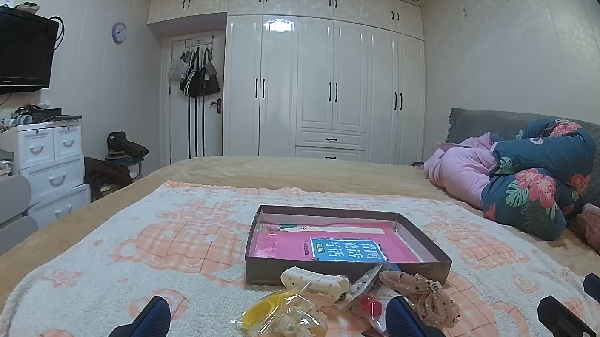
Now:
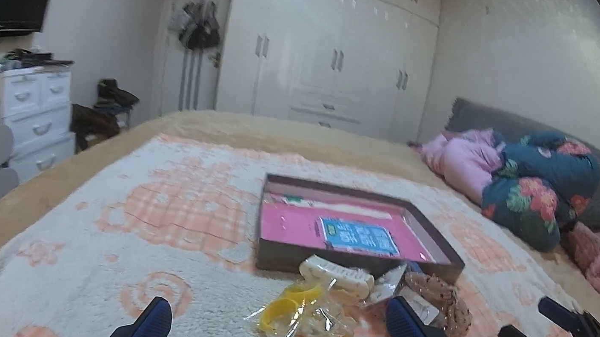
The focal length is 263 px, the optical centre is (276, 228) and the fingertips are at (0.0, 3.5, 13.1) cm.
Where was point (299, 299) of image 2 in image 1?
[274, 300]
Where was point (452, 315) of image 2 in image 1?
[429, 305]
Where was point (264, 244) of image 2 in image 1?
[251, 260]
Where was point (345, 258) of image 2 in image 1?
[324, 267]
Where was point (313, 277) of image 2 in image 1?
[292, 284]
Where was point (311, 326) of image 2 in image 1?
[287, 323]
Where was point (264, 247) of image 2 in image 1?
[251, 264]
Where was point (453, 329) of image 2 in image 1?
[430, 317]
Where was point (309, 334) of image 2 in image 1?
[286, 330]
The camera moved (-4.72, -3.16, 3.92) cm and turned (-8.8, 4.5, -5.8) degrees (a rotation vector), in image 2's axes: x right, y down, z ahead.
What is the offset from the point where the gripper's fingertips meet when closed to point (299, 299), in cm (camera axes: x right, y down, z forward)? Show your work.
Match in image 1: (274, 300)
Lens distortion: small
Corrected for the turn = (274, 300) rotated by (8.8, -4.5, 5.8) degrees = (249, 257)
Shift in x = 249 − 299 = -50 px
Pixels from centre = 249 − 276 = -27 px
Depth = (focal length × move right − pixels from centre × move ahead) ÷ shift = (263 × (-4.72) − (-27) × 3.92) ÷ (-50) = (-1241.36 − (-105.84)) ÷ (-50) = -1135.52 ÷ (-50) = 22.7 cm
Right of the camera ≈ 2.0 cm
Down from the camera ≈ 6.3 cm
From the fingertips = (right, down, depth) − fingertips = (2.0, 6.3, 22.7) − (0.0, 3.5, 13.1) = (2.0, 2.8, 9.6) cm
Between the fingers? no
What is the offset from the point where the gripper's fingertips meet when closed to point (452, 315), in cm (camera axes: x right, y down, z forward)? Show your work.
Match in image 1: (429, 305)
Lens distortion: too large to triangulate
Depth by eye ≈ 21.4 cm
Right of the camera ≈ 18.0 cm
Down from the camera ≈ 8.9 cm
From the fingertips = (right, down, depth) − fingertips = (18.0, 8.9, 21.4) − (0.0, 3.5, 13.1) = (18.0, 5.4, 8.3) cm
Between the fingers? no
